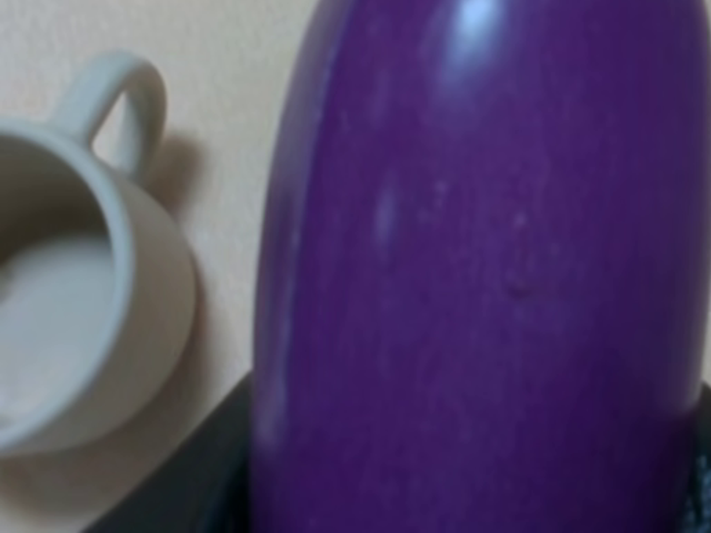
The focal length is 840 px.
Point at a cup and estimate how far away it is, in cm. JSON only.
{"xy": [97, 267], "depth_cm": 16.8}
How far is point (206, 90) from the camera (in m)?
0.18
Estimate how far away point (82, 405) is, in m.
0.13
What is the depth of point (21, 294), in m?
0.17
